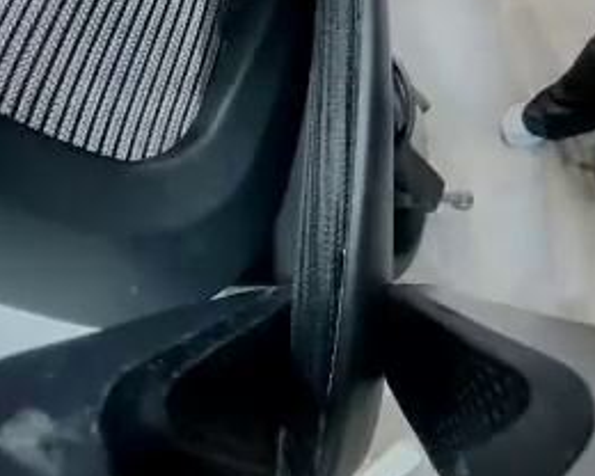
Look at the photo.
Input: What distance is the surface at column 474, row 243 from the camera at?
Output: roughly 39 in
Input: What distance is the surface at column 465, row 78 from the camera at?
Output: roughly 38 in
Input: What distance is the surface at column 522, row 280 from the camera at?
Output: roughly 37 in
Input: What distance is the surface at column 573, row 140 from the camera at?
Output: roughly 33 in
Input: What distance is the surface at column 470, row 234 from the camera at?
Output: roughly 39 in
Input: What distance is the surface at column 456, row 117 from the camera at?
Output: roughly 39 in
